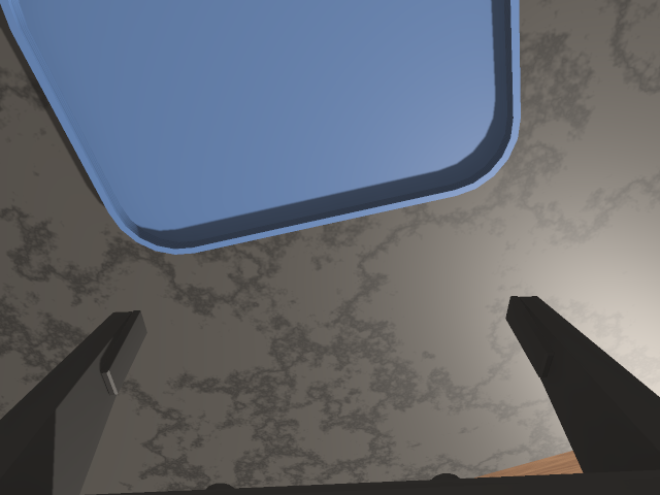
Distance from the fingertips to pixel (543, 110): 16 centimeters.
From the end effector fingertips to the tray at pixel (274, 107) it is 12 centimeters.
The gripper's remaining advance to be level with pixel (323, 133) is 11 centimeters.
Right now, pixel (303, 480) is 29 centimeters from the gripper tips.
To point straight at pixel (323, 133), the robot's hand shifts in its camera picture up.
